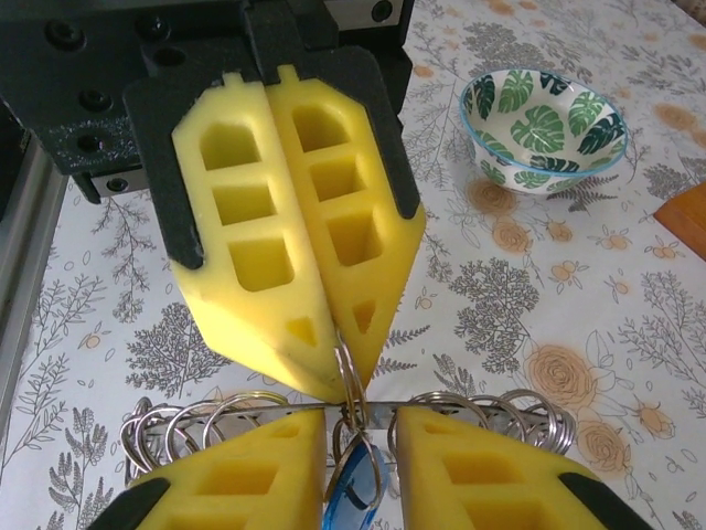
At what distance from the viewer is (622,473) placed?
0.23m

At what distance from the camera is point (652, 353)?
0.27 m

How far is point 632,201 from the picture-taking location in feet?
1.14

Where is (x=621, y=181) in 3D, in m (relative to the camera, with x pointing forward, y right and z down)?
(0.360, 0.224, -0.070)

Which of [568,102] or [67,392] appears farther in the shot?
[568,102]

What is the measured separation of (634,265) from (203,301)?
0.33 m

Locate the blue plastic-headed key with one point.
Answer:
(353,500)

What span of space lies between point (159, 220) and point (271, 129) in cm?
2.7

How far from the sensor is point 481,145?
11.65 inches

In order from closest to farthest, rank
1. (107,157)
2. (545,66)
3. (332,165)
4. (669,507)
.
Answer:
(332,165), (107,157), (669,507), (545,66)

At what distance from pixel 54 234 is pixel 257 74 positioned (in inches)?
11.06

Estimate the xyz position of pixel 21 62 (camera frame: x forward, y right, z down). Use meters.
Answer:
(0.084, -0.066, -0.040)

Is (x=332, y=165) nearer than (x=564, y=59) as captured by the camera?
Yes

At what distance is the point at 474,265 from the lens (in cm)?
30.0

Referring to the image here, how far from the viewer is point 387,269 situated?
0.286ft

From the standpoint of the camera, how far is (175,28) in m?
0.09

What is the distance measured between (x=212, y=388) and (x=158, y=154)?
0.621 feet

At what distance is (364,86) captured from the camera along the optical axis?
93 mm
